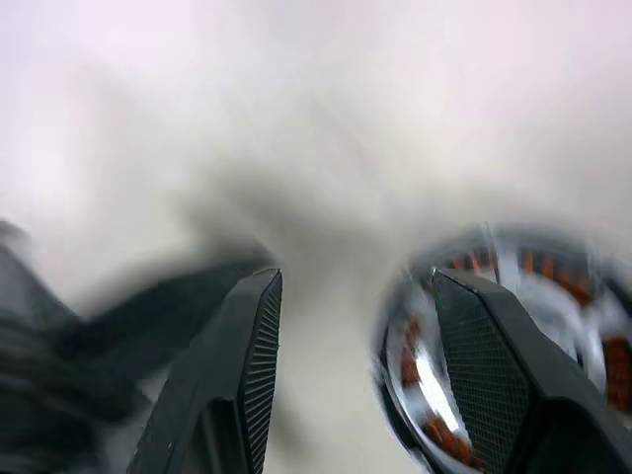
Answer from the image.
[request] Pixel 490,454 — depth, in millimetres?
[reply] 70
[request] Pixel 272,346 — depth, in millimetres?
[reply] 80
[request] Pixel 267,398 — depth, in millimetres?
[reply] 76
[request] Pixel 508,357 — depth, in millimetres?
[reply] 65
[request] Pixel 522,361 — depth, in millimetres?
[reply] 62
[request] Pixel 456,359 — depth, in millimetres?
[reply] 87
